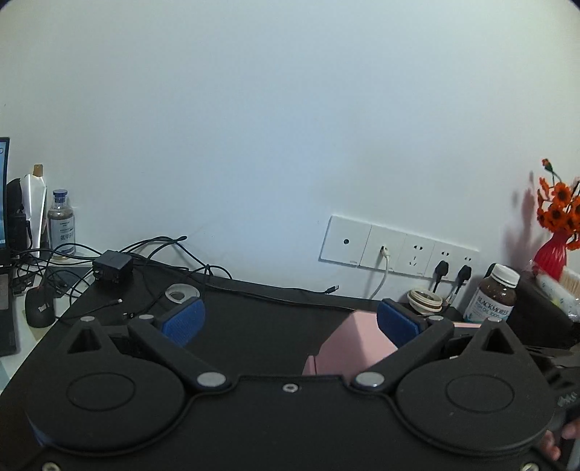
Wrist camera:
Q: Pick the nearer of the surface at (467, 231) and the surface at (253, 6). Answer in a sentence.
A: The surface at (253, 6) is closer.
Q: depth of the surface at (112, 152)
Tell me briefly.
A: Depth: 43.8 centimeters.
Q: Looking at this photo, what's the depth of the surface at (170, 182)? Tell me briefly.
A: Approximately 47.0 centimeters.
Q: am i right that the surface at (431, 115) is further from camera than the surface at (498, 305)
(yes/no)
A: yes
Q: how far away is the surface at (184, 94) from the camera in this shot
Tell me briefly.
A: Estimated at 42.3 centimeters.
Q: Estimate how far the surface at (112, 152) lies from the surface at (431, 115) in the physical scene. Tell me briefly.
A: About 65.5 centimeters.
